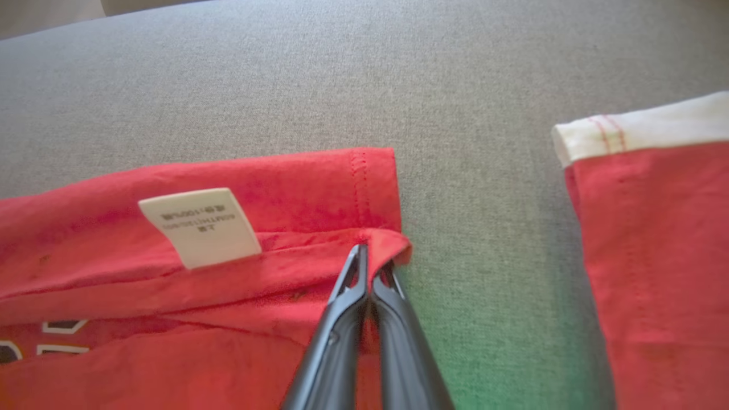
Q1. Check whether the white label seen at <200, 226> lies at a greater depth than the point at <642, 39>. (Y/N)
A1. N

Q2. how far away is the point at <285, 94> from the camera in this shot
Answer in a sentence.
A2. In camera coordinates, the point at <285, 94> has a depth of 163 mm.

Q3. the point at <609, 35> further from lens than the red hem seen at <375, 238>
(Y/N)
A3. Y

